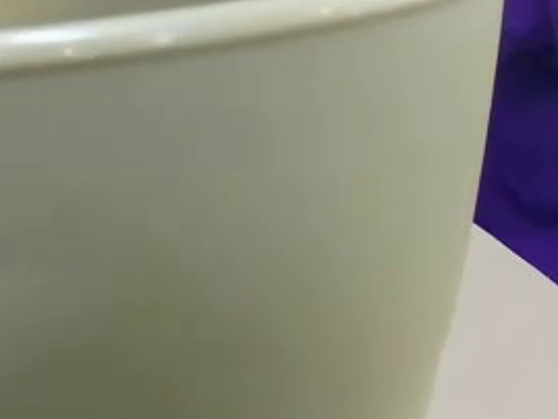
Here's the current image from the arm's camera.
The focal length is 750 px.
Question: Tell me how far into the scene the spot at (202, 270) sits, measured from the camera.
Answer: Roughly 6 centimetres from the viewpoint.

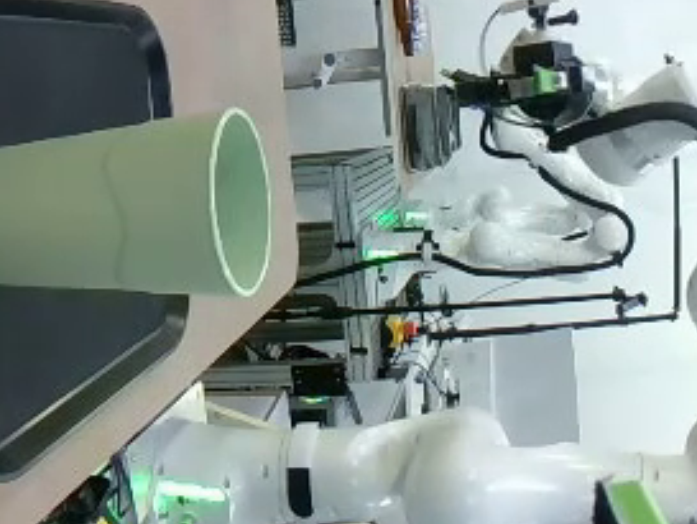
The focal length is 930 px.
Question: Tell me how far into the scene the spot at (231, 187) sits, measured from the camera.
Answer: Roughly 46 centimetres from the viewpoint.

